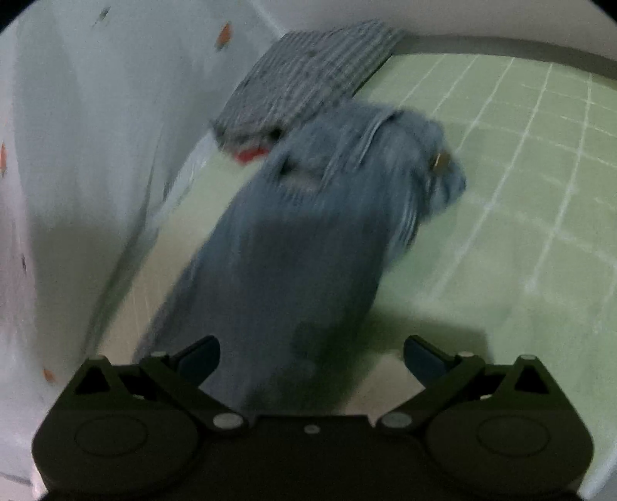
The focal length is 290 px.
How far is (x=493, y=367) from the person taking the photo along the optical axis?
76mm

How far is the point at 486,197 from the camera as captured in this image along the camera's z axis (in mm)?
165

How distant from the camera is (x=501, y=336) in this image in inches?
5.06

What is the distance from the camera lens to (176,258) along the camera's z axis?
15.45 inches

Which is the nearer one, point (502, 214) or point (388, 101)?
point (502, 214)

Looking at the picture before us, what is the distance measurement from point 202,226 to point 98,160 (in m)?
0.235

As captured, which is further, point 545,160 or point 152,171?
point 152,171

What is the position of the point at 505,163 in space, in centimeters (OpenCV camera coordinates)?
(13.9, -7.6, 16.4)

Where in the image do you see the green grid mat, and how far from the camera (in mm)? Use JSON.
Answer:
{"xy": [521, 174], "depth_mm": 154}

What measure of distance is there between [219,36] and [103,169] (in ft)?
1.063

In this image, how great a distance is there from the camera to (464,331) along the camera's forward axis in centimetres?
14.3

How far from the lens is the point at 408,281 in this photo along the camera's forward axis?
0.177m

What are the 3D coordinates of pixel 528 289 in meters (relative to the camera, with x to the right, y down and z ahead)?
(0.121, 0.012, 0.128)

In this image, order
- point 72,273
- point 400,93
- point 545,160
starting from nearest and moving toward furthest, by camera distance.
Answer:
point 545,160 < point 400,93 < point 72,273

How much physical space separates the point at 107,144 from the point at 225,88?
24.5 cm

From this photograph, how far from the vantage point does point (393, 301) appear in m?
0.177

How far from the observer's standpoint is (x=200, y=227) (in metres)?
0.381

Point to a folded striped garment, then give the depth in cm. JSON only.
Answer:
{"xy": [309, 77], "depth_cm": 28.1}

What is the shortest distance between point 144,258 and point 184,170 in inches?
7.28
